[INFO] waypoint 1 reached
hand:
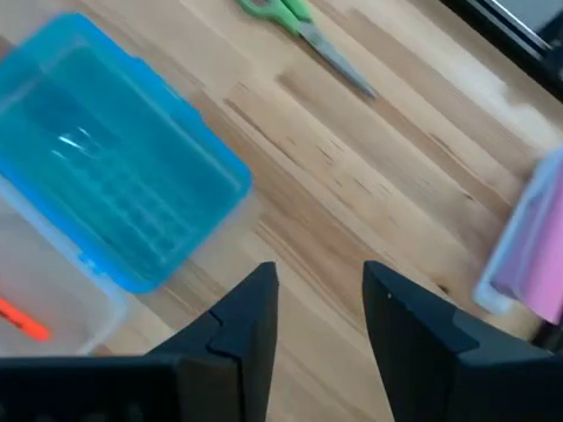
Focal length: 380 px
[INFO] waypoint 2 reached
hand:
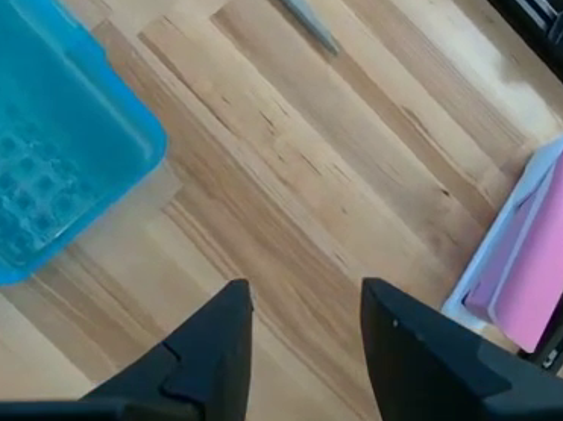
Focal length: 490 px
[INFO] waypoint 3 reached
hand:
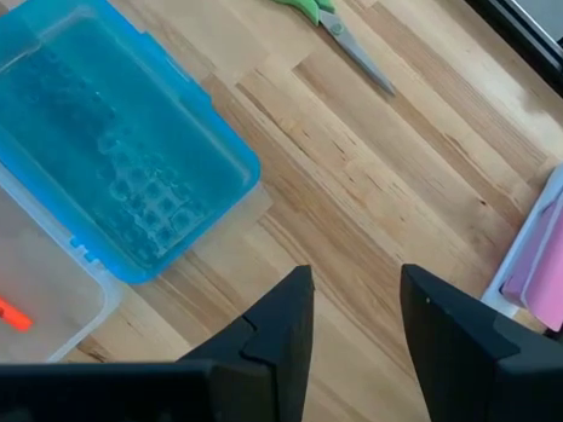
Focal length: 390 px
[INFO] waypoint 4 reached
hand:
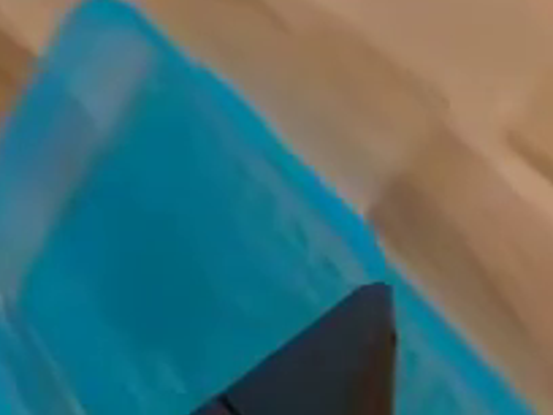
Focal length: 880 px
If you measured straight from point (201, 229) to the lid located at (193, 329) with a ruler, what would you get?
approx. 3.3 cm
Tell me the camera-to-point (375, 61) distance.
approx. 28.0 cm
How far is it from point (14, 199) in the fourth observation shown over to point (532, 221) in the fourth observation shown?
approx. 20.8 cm
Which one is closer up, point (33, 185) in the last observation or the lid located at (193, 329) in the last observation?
the lid located at (193, 329) in the last observation
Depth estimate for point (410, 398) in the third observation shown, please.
approx. 32.3 cm
